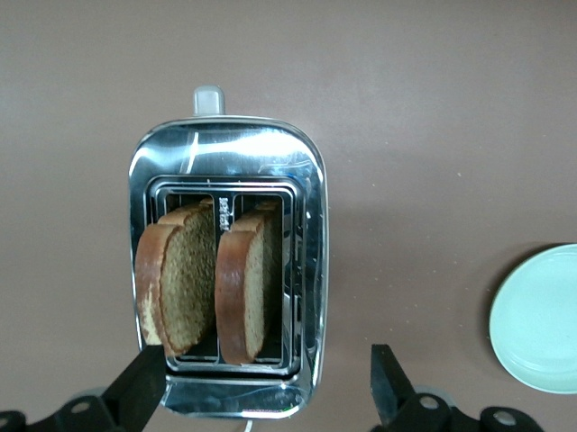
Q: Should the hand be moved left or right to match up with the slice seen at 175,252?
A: Left.
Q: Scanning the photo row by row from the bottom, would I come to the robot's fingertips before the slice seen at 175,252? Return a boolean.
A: True.
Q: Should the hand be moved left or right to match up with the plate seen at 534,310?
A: Right.
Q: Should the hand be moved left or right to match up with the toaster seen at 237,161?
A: Left.
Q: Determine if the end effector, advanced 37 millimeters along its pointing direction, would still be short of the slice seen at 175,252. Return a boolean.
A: True
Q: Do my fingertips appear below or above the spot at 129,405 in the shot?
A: Above.
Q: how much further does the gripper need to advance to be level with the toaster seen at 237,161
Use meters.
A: About 0.10 meters.
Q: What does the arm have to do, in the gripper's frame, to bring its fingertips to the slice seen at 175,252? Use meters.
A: 0.07 meters to the left, 0.03 meters up and 0.08 meters forward.
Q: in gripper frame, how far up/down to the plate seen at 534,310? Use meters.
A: 0.08 meters down.
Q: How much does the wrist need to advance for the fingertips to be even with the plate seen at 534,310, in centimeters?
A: About 28 centimeters.
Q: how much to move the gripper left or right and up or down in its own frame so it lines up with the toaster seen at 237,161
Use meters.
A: 0.03 meters to the left and 0.10 meters up.
